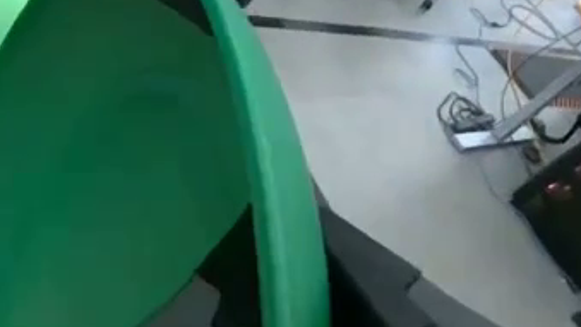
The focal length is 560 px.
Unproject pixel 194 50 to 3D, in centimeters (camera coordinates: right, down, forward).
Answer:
(-2.4, -2.9, 13.7)

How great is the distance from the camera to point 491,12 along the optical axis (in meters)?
4.054

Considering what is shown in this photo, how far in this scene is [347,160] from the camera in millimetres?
2170

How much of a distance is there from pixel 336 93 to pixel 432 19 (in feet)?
4.502

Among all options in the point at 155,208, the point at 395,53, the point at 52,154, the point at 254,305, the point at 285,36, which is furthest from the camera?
the point at 395,53

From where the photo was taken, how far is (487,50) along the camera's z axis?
3.597 meters

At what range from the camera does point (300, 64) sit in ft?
7.906

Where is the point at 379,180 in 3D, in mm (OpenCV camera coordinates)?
(340, 63, 2196)

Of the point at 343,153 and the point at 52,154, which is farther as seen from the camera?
the point at 343,153

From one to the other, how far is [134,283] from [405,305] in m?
0.108

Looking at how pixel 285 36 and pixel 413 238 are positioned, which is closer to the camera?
pixel 413 238

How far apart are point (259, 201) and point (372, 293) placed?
0.018 meters

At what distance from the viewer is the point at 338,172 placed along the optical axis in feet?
6.893

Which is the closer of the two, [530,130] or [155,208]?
[155,208]

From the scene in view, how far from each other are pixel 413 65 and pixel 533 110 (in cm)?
61.1

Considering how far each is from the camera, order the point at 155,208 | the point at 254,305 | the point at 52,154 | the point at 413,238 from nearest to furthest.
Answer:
the point at 254,305
the point at 155,208
the point at 52,154
the point at 413,238

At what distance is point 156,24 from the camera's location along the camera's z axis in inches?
5.81

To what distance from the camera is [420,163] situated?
2.420 metres

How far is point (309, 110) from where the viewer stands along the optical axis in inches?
87.97

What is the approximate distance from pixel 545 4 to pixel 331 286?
5.095 meters

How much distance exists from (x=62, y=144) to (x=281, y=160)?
4.91 inches

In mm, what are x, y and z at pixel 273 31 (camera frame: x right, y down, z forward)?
(-79, -590, 2443)

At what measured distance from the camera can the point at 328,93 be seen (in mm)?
2384
